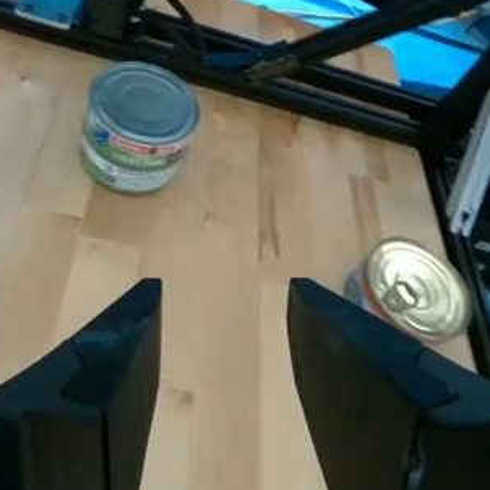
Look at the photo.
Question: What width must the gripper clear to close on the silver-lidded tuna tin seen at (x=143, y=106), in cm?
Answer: 7.5 centimetres

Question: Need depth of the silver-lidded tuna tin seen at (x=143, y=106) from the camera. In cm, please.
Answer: 38.0 centimetres

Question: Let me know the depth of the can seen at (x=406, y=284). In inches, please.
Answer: 14.9 inches

